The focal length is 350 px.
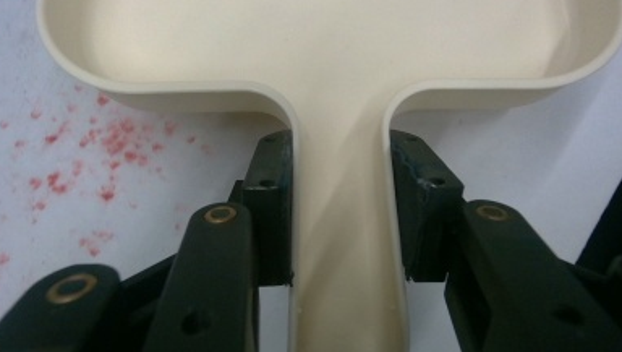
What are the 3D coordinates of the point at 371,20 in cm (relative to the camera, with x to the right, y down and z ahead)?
(2.1, -5.4, 12.3)

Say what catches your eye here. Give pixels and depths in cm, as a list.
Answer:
- dustpan (332, 38): 12.1 cm

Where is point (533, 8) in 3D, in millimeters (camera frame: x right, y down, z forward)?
(77, -58, 120)

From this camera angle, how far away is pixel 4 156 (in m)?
0.135

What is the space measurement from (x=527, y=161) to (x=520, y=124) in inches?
0.56

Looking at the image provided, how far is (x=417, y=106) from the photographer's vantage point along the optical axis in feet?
0.344

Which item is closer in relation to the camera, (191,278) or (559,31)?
(191,278)

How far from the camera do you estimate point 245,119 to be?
13.2 cm

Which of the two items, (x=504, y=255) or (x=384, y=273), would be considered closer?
(x=504, y=255)

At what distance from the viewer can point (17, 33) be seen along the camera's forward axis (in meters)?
0.140

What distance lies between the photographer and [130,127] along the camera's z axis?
0.134 m

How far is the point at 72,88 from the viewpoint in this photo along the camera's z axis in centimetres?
13.7

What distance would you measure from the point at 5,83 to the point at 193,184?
8.3cm

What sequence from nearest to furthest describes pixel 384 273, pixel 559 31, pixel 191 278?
pixel 191 278 < pixel 384 273 < pixel 559 31

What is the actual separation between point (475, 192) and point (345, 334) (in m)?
0.070

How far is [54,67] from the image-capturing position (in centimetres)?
13.8

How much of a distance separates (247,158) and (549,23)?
116mm

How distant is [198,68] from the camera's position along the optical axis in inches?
4.54
